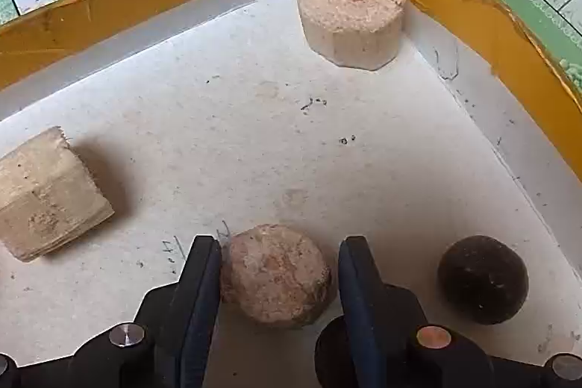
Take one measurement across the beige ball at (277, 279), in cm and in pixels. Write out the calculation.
Physical size ≈ 2.7 cm
Endpoints: (277, 224), (277, 326)
Apparent size = 326 - 224 = 102 px
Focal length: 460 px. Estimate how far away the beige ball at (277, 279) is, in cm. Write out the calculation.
Depth = focal length * physical size / apparent size = 460 * 2.7 / 102 = 12.2 cm
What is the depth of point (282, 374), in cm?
11.5
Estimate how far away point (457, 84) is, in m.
0.149
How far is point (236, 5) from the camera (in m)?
0.168
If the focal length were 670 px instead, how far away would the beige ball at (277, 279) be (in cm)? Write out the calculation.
Depth = focal length * physical size / apparent size = 670 * 2.7 / 102 = 17.7 cm
